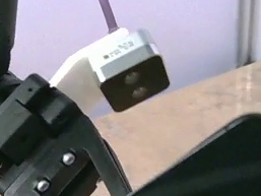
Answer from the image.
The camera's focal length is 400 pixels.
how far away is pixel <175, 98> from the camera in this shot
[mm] 778 mm
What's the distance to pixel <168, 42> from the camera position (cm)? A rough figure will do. 80 cm
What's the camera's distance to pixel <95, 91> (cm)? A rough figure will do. 25 cm
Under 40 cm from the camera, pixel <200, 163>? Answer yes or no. yes
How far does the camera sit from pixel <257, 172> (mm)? 206 mm
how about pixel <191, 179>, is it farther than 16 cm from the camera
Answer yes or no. yes
